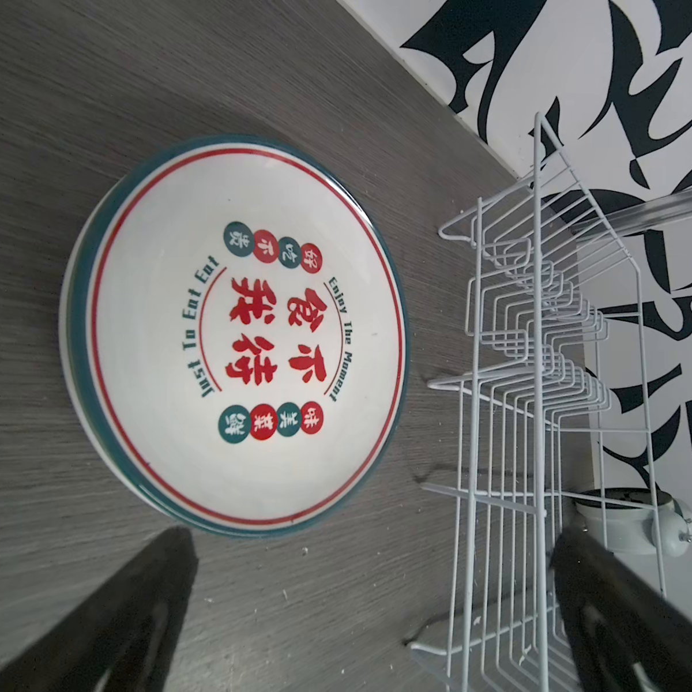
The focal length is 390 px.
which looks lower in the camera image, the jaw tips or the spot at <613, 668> In the camera image, the spot at <613, 668> appears lower than the jaw tips.
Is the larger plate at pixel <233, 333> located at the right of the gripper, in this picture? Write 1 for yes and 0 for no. 0
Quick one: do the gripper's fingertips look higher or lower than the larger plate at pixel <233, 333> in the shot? In the shot, the gripper's fingertips appear lower than the larger plate at pixel <233, 333>.
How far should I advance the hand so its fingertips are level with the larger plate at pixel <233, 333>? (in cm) The larger plate at pixel <233, 333>: 13.0 centimetres.
